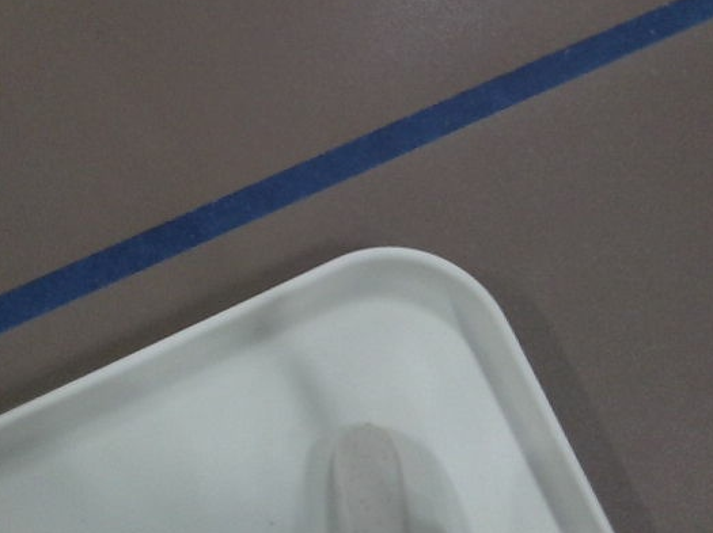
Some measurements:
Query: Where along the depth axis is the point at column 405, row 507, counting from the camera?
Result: ~16.9 centimetres
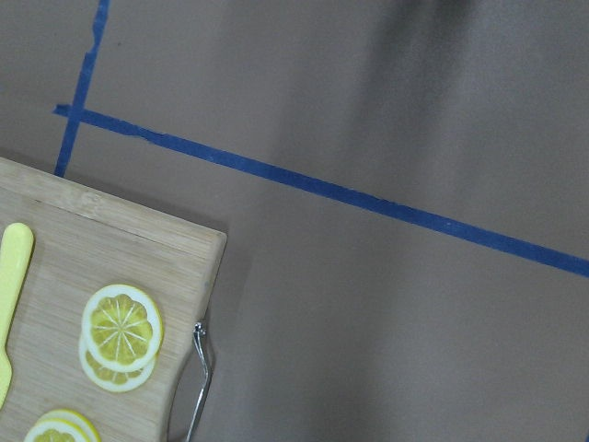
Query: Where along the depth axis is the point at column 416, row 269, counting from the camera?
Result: ~27.1 centimetres
